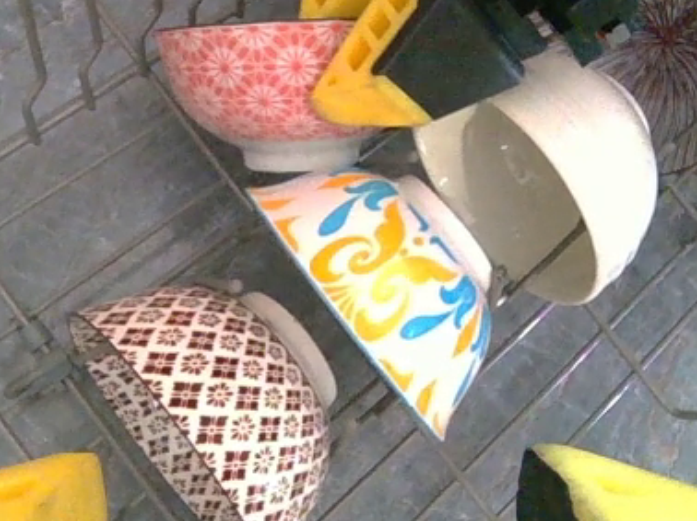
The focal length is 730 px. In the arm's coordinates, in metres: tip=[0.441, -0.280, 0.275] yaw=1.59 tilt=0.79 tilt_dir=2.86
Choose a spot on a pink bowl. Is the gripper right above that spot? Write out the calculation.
Pink bowl: at (242, 78)
Where the gripper would land: (193, 458)
Error right in the image ~ 0.014 m
Error up in the image ~ 0.127 m
Image right, in the arm's axes = (cos(yaw), sin(yaw)) = (cos(1.59), sin(1.59)) = (-0.019, 1.000)
Image up, in the arm's axes = (-sin(yaw), cos(yaw)) = (-1.000, -0.019)
Move = error right * image right + error up * image up = 0.014 * (-0.019, 1.000) + 0.127 * (-1.000, -0.019) = (-0.127, 0.012) m
New position = tip + move = (0.441, -0.280) + (-0.127, 0.012) = (0.314, -0.268) m
Length of the move = sqrt((-0.127)**2 + 0.012**2) = 0.128 m
Lined up (within 0.02 m)? 0.128 >= 0.02, so no
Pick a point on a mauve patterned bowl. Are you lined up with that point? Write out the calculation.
Mauve patterned bowl: at (201, 382)
Where the gripper would land: (193, 458)
Error right in the image ~ 0.002 m
Error up in the image ~ 0.022 m
Image right, in the arm's axes = (cos(yaw), sin(yaw)) = (cos(1.59), sin(1.59)) = (-0.019, 1.000)
Image up, in the arm's axes = (-sin(yaw), cos(yaw)) = (-1.000, -0.019)
Move = error right * image right + error up * image up = 0.002 * (-0.019, 1.000) + 0.022 * (-1.000, -0.019) = (-0.022, 0.002) m
New position = tip + move = (0.441, -0.280) + (-0.022, 0.002) = (0.419, -0.278) m
Length of the move = sqrt((-0.022)**2 + 0.002**2) = 0.022 m
Lined up (within 0.02 m)? 0.022 >= 0.02, so no
